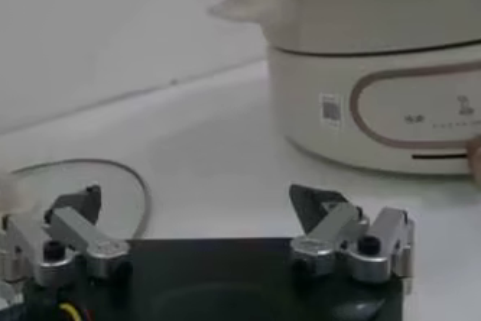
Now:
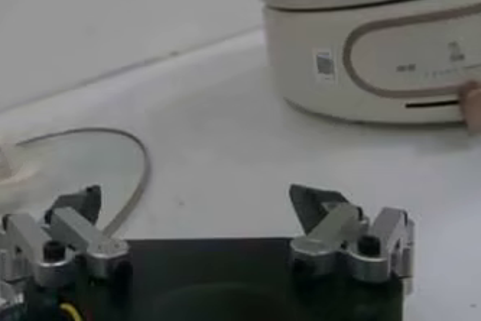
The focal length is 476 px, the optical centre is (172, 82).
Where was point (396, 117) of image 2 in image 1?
[403, 167]
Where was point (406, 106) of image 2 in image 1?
[413, 157]
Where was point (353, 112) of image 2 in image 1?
[358, 159]
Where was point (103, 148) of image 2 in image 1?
[101, 181]
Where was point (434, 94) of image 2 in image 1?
[441, 147]
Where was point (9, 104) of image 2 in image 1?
[6, 129]
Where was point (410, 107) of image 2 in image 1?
[418, 158]
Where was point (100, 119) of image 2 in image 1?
[98, 149]
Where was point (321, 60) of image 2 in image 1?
[327, 104]
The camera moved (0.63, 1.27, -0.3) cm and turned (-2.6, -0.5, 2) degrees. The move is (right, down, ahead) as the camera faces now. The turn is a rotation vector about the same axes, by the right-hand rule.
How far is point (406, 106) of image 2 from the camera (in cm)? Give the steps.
Match in image 1: (413, 157)
Lens distortion: small
With the camera's turn undone = (413, 157) rotated by (2.6, 0.5, -2) degrees = (419, 127)
Disparity in y = 127 - 106 = 21 px
Pixels from centre = 127 - 82 = 45 px
Depth = (focal length × move down - pixels from centre × move ahead) / disparity = (476 × 1.27 - 45 × (-0.3)) / 21 = (604.52 - (-13.5)) / 21 = 618.02 / 21 = 29.4 cm
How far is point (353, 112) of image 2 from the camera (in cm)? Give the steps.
Match in image 1: (358, 159)
Lens distortion: small
With the camera's turn undone = (358, 159) rotated by (2.6, 0.5, -2) degrees = (364, 131)
Disparity in y = 131 - 112 = 19 px
Pixels from centre = 131 - 82 = 49 px
Depth = (focal length × move down - pixels from centre × move ahead) / disparity = (476 × 1.27 - 49 × (-0.3)) / 19 = (604.52 - (-14.7)) / 19 = 619.22 / 19 = 32.6 cm
